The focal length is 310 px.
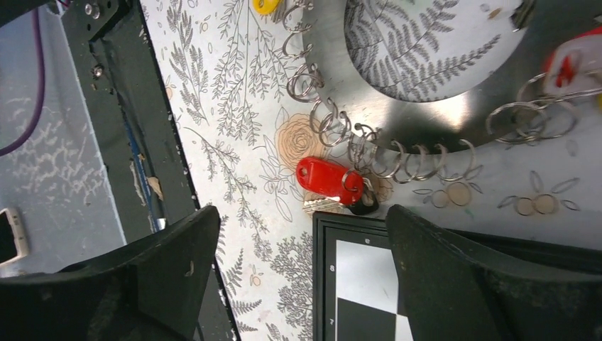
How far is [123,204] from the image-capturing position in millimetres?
316

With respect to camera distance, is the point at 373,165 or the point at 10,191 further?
the point at 10,191

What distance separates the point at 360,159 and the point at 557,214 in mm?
98

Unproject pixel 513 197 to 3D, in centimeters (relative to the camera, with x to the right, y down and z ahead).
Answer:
(10.3, 1.2, 14.9)

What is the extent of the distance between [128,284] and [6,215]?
574mm

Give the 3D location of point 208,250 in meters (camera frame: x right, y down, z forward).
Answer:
(-0.043, 0.034, 0.137)

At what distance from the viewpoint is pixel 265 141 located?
0.218 metres

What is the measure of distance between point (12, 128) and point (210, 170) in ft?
1.287

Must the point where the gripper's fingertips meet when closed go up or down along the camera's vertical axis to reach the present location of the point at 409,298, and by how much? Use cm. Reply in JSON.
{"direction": "down", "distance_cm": 3.3}

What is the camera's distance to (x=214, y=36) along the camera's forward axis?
22.8cm

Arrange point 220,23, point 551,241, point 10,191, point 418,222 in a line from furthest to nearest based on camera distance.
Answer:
1. point 10,191
2. point 220,23
3. point 551,241
4. point 418,222

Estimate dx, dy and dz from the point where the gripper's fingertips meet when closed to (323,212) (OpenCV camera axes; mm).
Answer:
(12, 4, 30)

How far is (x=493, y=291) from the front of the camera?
69 mm

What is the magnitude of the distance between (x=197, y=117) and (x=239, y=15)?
8.4cm

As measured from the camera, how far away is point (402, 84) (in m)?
0.167

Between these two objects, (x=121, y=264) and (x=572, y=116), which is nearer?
(x=121, y=264)

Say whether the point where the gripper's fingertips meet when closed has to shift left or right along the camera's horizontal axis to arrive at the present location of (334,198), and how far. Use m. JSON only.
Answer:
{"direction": "right", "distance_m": 0.020}

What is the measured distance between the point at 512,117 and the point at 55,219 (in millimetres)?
512

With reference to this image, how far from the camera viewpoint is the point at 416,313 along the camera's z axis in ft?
0.384

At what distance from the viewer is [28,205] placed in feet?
1.463

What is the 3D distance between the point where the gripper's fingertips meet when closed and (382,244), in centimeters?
5.0

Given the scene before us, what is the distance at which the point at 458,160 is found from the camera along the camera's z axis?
0.159 m

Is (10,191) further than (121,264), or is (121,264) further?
(10,191)

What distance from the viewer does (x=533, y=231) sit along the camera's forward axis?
0.147 m

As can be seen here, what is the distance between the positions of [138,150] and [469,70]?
0.282 metres

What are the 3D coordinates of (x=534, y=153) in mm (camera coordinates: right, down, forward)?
(108, -10, 142)

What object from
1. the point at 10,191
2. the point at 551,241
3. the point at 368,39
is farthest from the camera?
the point at 10,191
